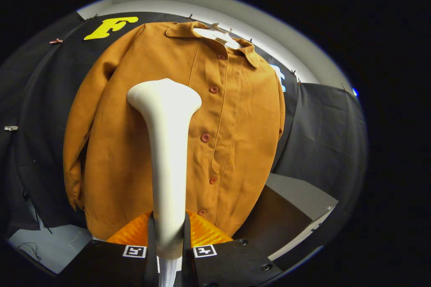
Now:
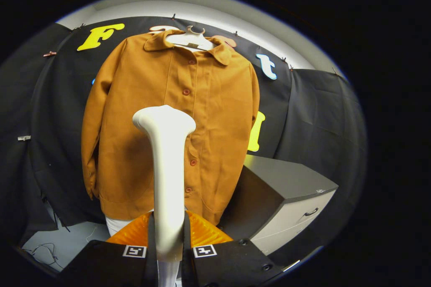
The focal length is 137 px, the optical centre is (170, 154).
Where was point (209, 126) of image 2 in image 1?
[236, 136]
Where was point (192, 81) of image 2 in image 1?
[222, 78]
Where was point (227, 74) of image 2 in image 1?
[256, 77]
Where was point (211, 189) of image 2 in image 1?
[228, 210]
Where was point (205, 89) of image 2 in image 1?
[235, 90]
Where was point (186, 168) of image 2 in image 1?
[204, 186]
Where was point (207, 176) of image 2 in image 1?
[225, 196]
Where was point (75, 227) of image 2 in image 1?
[57, 229]
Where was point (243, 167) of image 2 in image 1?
[265, 186]
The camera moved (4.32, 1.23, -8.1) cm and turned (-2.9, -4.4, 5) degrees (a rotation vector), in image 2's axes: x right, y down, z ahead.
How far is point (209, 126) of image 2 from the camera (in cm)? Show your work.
Match in image 1: (236, 136)
Lens distortion: too large to triangulate
Estimated depth ≈ 29.2 cm
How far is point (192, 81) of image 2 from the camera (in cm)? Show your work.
Match in image 1: (222, 78)
Lens distortion: too large to triangulate
Estimated depth ≈ 26.4 cm
